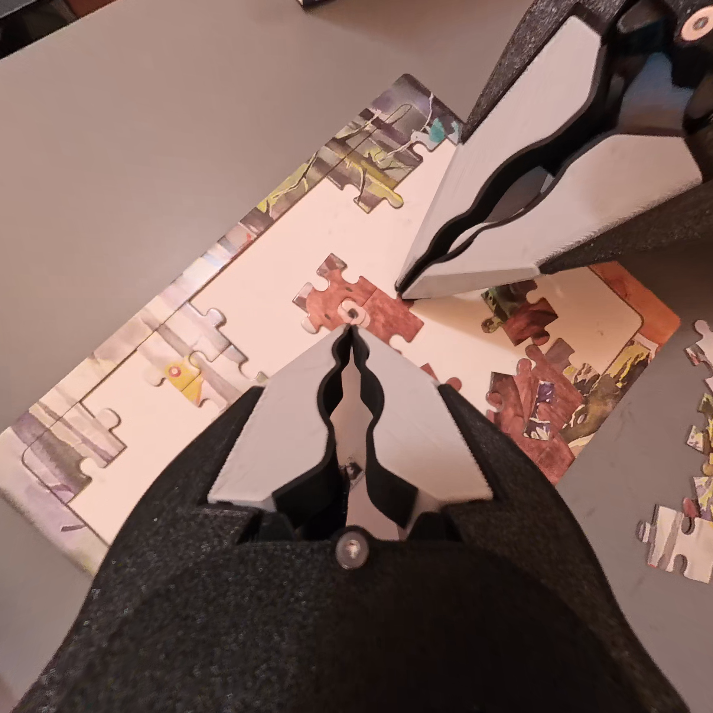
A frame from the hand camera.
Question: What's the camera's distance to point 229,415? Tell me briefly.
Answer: 84 mm from the camera.

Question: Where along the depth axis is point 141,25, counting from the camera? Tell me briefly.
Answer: The depth is 167 mm.

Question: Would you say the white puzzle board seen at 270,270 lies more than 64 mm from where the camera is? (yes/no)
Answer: Yes.

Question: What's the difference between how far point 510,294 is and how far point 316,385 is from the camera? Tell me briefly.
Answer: About 71 mm further away.

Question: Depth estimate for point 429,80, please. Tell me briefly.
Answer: Its depth is about 177 mm.

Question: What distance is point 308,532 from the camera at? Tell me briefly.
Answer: Maybe 144 mm.

